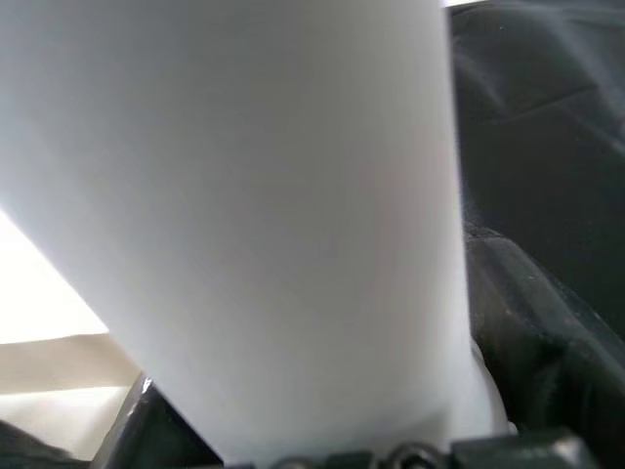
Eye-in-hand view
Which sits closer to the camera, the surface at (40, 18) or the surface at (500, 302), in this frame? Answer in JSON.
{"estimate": "surface at (40, 18)"}
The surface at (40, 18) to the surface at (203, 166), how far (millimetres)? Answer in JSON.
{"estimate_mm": 22}
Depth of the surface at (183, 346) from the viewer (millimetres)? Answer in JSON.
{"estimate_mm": 63}
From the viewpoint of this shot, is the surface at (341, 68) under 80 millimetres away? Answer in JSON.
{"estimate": true}
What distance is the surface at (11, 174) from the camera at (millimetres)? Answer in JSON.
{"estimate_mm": 53}
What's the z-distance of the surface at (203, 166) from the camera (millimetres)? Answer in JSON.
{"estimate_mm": 50}
